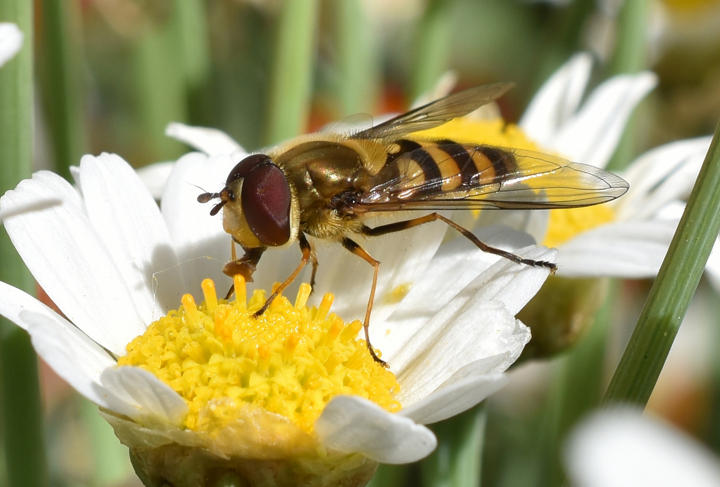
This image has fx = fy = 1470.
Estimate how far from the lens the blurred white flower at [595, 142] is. about 0.062 m
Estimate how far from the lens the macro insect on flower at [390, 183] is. about 0.050 m
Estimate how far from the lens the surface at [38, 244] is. about 0.044 m
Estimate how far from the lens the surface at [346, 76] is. about 0.066 m
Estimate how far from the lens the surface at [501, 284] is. about 0.045 m
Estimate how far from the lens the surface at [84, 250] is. about 0.046 m
